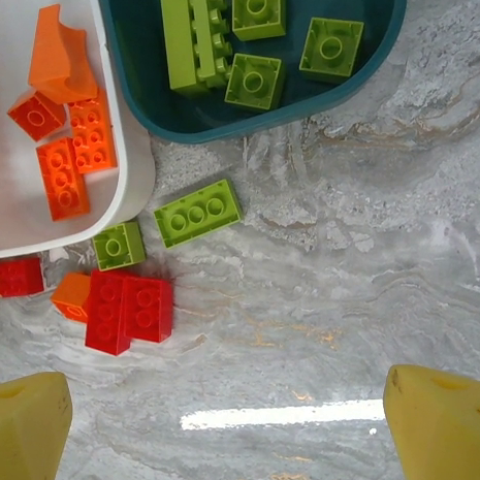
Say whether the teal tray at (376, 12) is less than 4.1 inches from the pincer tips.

no

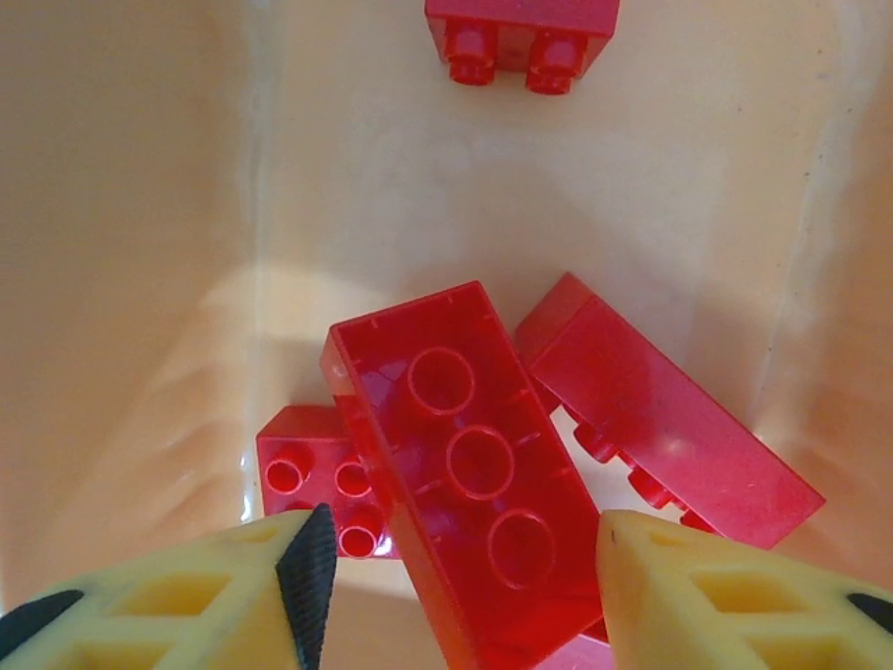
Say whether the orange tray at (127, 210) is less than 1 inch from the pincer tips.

no

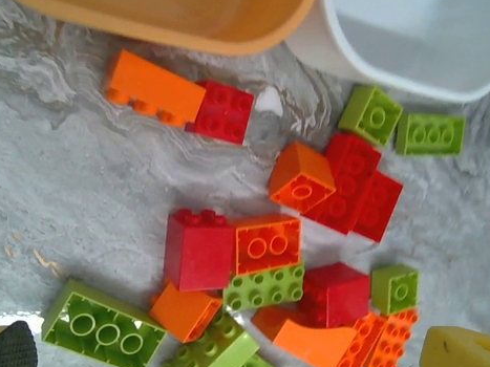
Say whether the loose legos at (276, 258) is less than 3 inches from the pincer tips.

no

